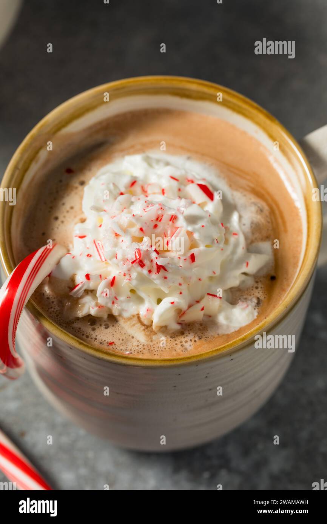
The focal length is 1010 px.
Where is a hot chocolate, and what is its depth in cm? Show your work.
Location: (145, 207)
Edge pixels: (15, 249), (301, 220)
Span in pixels = √((301 − 15)² + (249 − 220)²) = 287 px
True span ≈ 7.9 cm
Distance from the camera = focal length × true span ÷ span in pixels = 1010 × 7.9 ÷ 287 = 27.8 cm
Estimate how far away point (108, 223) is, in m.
0.27
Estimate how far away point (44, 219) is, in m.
0.29
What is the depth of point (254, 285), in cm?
27.8
